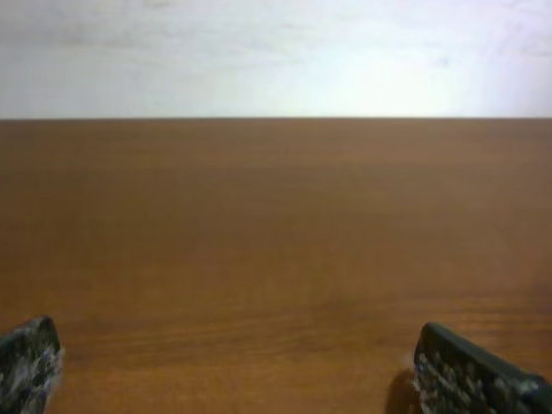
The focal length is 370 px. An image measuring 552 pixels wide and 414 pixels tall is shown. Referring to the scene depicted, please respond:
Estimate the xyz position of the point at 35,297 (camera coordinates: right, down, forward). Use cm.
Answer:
(-21.5, 8.1, 31.5)

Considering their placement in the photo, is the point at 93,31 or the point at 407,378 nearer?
the point at 407,378

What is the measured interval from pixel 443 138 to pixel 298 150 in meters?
0.25

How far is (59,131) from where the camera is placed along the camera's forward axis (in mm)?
538

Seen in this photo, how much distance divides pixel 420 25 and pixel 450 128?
7.02 inches

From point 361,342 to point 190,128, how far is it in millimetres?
408

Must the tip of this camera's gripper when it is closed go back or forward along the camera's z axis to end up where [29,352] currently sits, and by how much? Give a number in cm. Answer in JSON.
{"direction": "back", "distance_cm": 1.8}

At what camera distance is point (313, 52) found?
1.890 ft

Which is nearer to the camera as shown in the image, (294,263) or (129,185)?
(294,263)

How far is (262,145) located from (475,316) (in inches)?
13.57

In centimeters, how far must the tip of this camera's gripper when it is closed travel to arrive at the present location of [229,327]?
23.3

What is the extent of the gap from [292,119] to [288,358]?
429 mm

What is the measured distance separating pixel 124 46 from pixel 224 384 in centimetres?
47.8

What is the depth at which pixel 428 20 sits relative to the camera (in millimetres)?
576

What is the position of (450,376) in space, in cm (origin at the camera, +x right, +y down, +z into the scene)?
(3.9, 3.8, 8.6)

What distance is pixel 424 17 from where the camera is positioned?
1.883ft

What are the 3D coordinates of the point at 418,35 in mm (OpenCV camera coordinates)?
(216, -263, 588)

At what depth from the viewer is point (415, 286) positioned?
37.3 cm

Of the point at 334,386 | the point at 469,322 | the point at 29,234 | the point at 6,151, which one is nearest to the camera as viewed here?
the point at 334,386

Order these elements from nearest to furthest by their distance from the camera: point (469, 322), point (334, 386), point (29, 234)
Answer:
point (334, 386) < point (469, 322) < point (29, 234)

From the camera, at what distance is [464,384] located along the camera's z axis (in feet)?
0.27

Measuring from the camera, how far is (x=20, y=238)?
36.6cm

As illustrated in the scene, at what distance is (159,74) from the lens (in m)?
0.56

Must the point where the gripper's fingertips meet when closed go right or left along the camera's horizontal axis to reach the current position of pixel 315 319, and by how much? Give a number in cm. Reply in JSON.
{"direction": "right", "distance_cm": 4.3}

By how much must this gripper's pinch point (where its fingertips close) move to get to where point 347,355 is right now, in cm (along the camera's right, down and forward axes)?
(6.7, 8.7, 21.3)

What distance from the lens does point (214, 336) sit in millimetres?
307

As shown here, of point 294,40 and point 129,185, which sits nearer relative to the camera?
point 129,185
